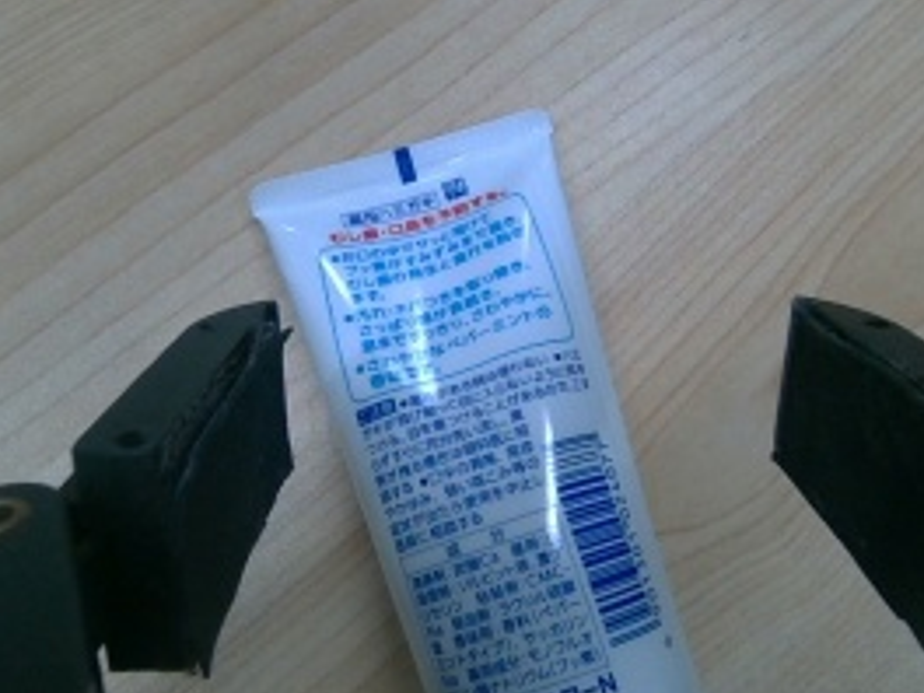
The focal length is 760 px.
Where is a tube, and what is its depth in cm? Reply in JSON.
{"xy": [467, 411], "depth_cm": 13.3}
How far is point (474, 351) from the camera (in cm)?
13.5
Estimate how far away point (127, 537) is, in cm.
6.8
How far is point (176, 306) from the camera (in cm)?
15.3
